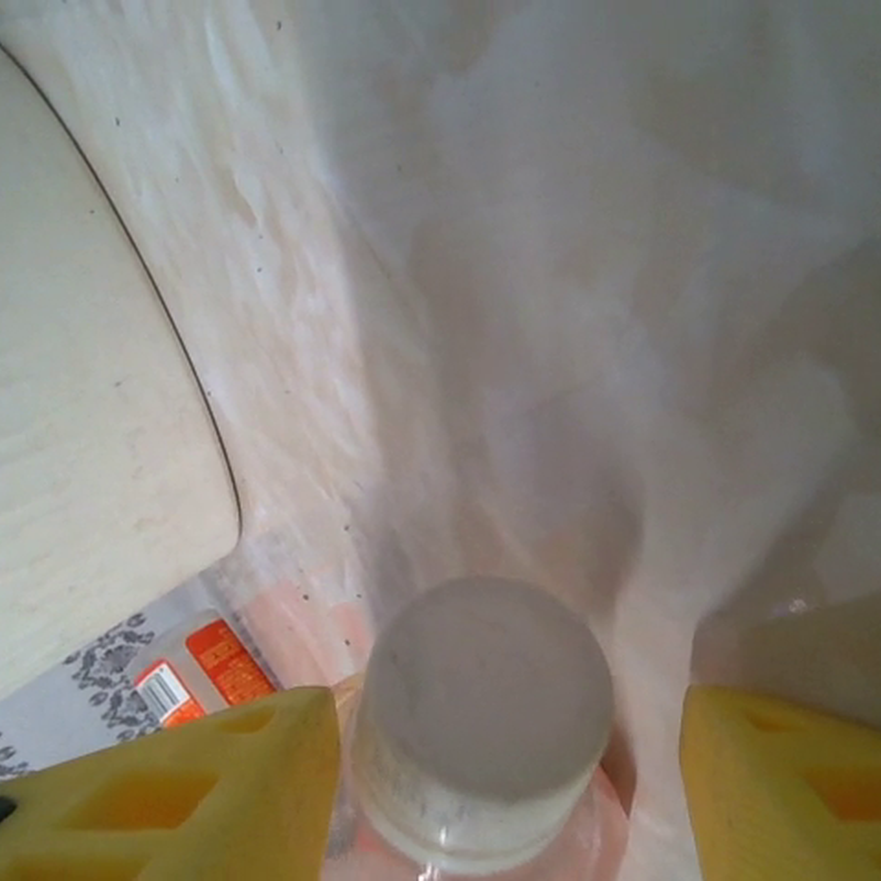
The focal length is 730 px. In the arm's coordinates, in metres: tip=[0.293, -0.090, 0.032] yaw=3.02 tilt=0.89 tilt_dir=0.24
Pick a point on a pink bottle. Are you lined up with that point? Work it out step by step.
Pink bottle: at (478, 720)
Going straight down, the gripper lands at: (510, 721)
Error right in the picture ≈ 0.000 m
Error up in the picture ≈ 0.006 m
Picture right, in the arm's axes = (cos(yaw), sin(yaw)) = (cos(3.02), sin(3.02)) = (-0.993, 0.121)
Picture up, in the arm's axes = (-sin(yaw), cos(yaw)) = (-0.121, -0.993)
Move = error right × picture right + error up × picture up = 0.000 × (-0.993, 0.121) + 0.006 × (-0.121, -0.993) = (-0.001, -0.006) m
Target = tip + move = (0.293, -0.090) + (-0.001, -0.006) = (0.292, -0.096) m
Length of the move = √((-0.001)² + (-0.006)²) = 0.006 m
Lined up (within 0.02 m)? 0.006 < 0.02, so yes
